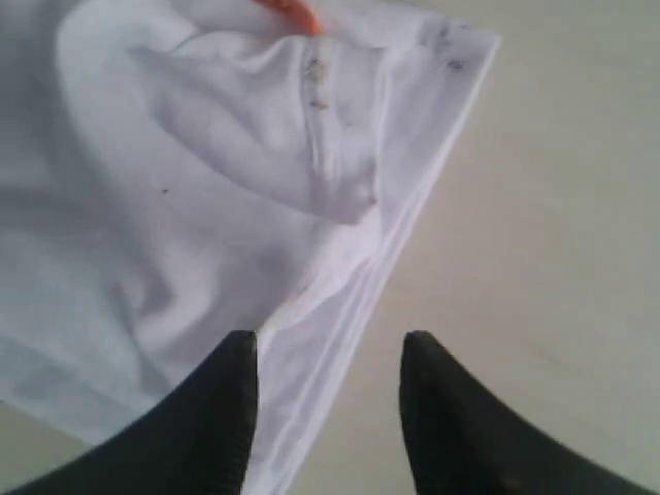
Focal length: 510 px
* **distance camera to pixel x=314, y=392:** 19.8 cm.
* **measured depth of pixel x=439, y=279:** 19.5 cm.
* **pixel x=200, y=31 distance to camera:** 20.9 cm.
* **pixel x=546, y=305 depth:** 19.2 cm.
